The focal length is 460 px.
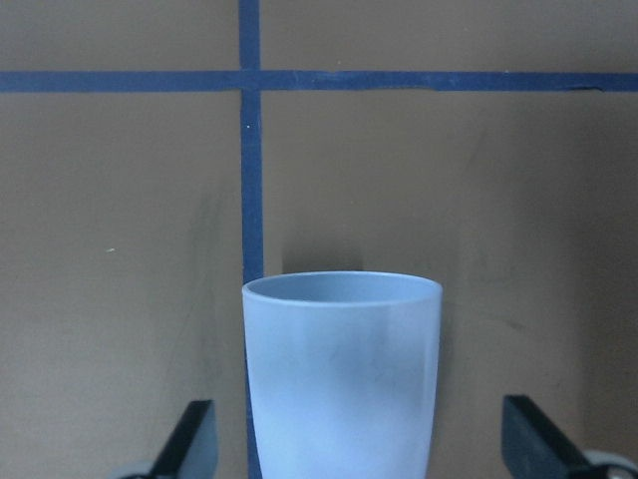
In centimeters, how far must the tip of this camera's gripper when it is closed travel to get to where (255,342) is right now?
4.2

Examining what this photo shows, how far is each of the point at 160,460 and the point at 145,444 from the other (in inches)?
4.74

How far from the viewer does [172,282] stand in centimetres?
21.9

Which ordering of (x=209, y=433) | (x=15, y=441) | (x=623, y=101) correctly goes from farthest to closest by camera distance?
1. (x=623, y=101)
2. (x=15, y=441)
3. (x=209, y=433)

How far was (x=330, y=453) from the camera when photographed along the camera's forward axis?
15.7cm

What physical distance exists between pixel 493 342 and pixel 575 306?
0.047 metres

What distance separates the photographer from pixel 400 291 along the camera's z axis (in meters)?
0.210

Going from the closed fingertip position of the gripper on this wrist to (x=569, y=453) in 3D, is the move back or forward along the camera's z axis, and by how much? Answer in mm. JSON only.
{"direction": "back", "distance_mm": 49}

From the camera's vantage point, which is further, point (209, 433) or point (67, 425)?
point (67, 425)

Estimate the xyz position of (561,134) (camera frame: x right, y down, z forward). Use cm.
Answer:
(12.3, -5.5, 23.6)

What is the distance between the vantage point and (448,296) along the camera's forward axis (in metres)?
0.229

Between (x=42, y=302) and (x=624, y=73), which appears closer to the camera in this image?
(x=42, y=302)

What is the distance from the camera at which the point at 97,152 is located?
0.217 meters

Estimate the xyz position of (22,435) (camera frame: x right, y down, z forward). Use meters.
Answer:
(-0.137, 0.089, 0.211)

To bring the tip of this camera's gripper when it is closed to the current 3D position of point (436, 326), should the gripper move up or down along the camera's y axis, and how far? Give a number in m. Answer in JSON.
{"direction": "up", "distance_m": 0.026}

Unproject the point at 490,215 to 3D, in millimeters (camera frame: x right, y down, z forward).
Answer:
(85, -13, 232)

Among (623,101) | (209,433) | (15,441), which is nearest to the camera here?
(209,433)

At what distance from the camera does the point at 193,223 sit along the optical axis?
22.0 cm

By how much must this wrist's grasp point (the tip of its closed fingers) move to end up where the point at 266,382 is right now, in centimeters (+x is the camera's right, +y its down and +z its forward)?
(-3.1, -0.8, 0.4)

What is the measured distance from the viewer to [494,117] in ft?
0.765

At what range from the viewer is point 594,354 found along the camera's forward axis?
9.24 inches

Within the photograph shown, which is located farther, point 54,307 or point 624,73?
point 624,73

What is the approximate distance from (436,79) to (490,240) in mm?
85

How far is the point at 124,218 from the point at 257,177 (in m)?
0.065

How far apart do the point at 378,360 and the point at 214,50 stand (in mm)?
164

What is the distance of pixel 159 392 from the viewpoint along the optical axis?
217 mm

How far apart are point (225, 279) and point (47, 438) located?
109 mm
